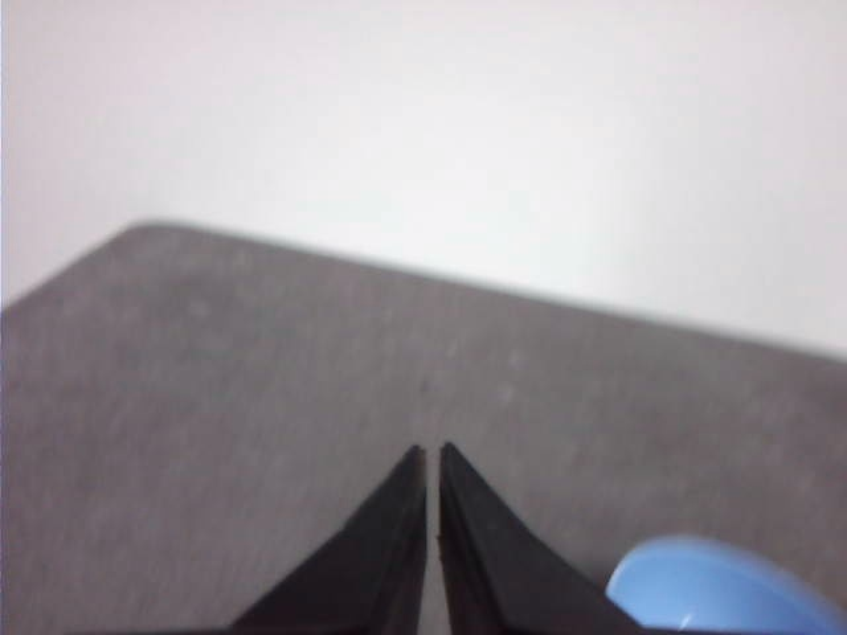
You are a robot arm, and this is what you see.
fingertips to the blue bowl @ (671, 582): 25.6 cm
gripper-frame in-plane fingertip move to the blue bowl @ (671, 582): right by 12.4 cm and down by 17.1 cm
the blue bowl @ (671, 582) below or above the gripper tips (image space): below
